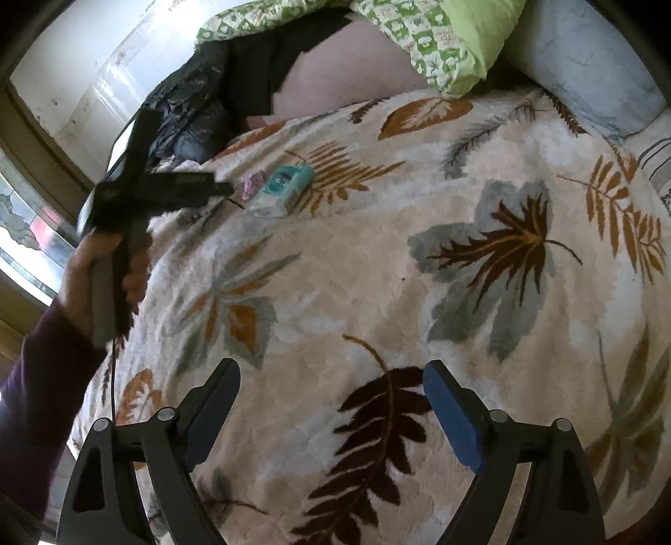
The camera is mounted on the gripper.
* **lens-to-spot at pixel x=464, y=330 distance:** 14 centimeters
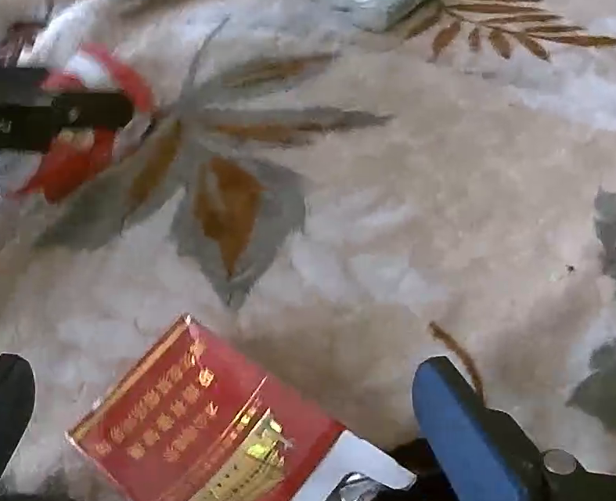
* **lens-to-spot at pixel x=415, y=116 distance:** 20 centimeters
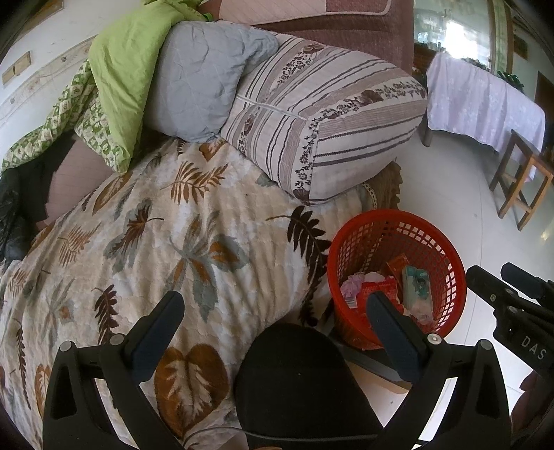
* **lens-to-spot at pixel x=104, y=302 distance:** 24 centimeters
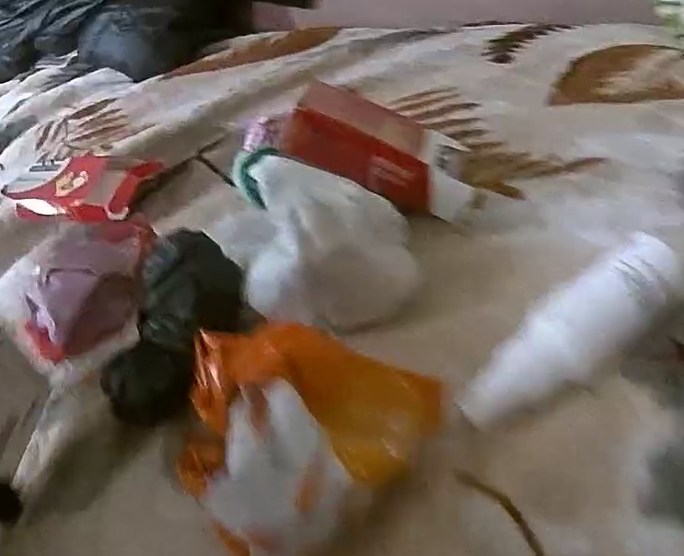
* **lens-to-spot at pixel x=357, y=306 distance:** 21 centimeters
